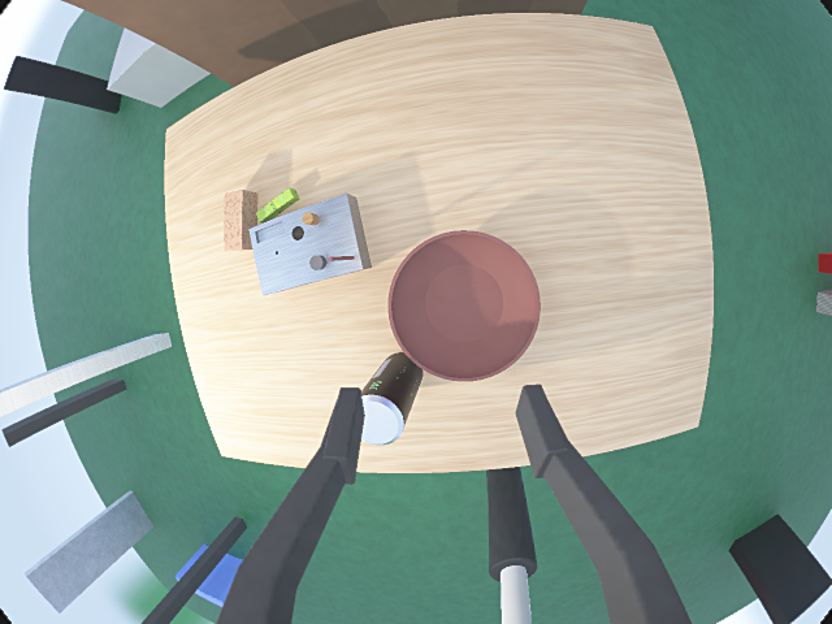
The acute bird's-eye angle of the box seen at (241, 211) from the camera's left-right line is 90 deg.
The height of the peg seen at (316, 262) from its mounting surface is 1 cm.
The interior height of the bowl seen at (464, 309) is 4 cm.
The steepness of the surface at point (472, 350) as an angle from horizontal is 33 deg.
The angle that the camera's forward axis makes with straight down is 14 deg.
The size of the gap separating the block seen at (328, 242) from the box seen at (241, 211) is 1 cm.
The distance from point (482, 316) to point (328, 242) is 20 cm.
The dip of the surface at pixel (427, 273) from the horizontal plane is 33 deg.
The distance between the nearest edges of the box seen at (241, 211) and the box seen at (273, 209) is 1 cm.
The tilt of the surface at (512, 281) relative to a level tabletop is 37 deg.
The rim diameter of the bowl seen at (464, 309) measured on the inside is 16 cm.
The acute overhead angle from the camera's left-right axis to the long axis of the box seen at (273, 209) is 27 deg.
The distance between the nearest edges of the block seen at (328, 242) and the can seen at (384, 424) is 11 cm.
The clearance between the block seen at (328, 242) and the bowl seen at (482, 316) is 4 cm.
